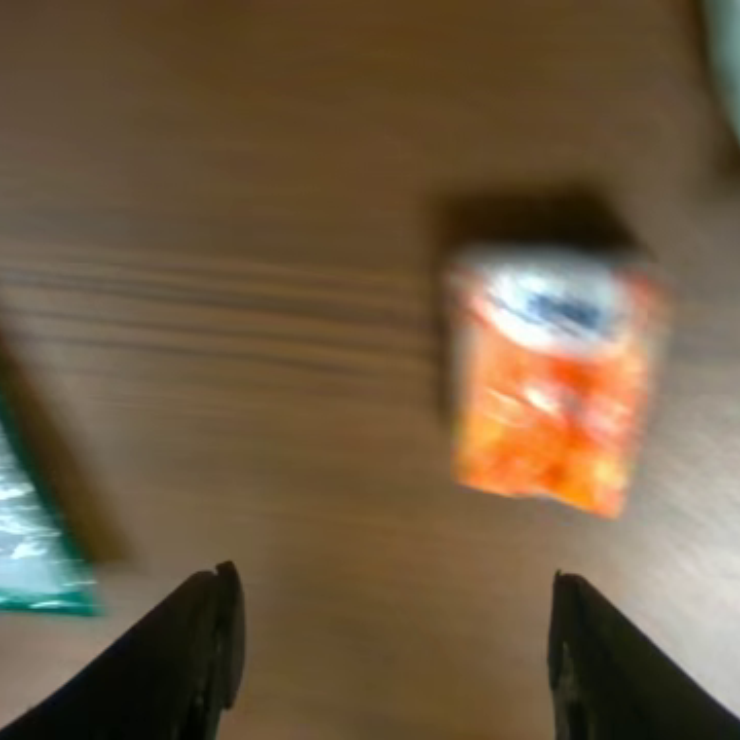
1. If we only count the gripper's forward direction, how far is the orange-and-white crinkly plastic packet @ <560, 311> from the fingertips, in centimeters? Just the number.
9.7
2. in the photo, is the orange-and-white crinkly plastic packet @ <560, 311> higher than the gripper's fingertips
yes
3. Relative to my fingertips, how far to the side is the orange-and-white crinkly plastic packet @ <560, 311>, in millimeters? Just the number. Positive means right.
48
